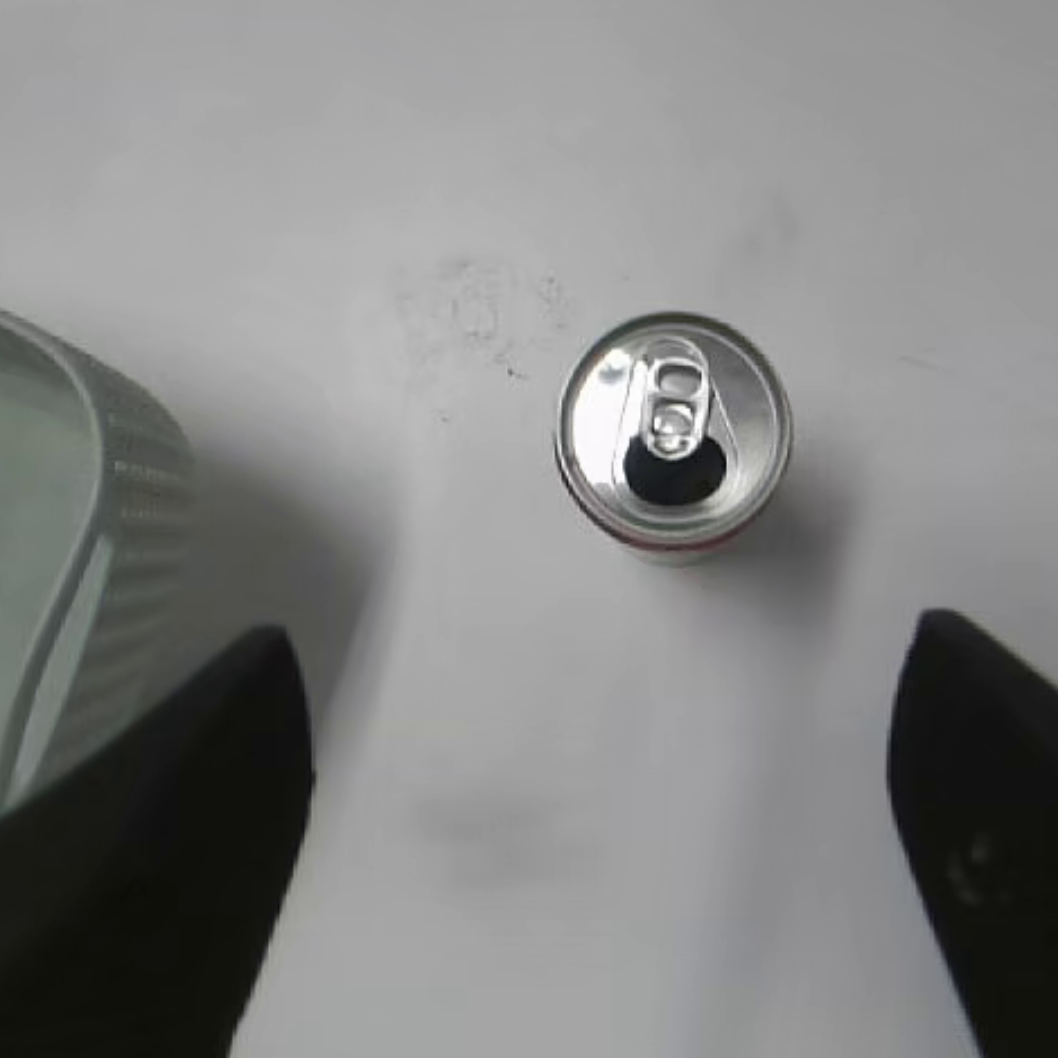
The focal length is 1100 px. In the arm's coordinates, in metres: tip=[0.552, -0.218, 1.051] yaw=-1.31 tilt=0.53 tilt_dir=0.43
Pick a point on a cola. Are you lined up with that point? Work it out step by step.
Cola: at (671, 434)
Going straight down, the gripper lands at: (667, 622)
Offset right in the picture ≈ 0.005 m
Offset up in the picture ≈ 0.047 m
Picture right, in the arm's axes = (cos(yaw), sin(yaw)) = (cos(-1.31), sin(-1.31)) = (0.258, -0.966)
Picture up, in the arm's axes = (-sin(yaw), cos(yaw)) = (0.966, 0.258)
Move = offset right * picture right + offset up * picture up = 0.005 * (0.258, -0.966) + 0.047 * (0.966, 0.258) = (0.047, 0.007) m
New position = tip + move = (0.552, -0.218) + (0.047, 0.007) = (0.599, -0.211) m
Length of the move = sqrt(0.047^2 + 0.007^2) = 0.048 m
Lined up (within 0.02 m)? 0.048 >= 0.02, so no
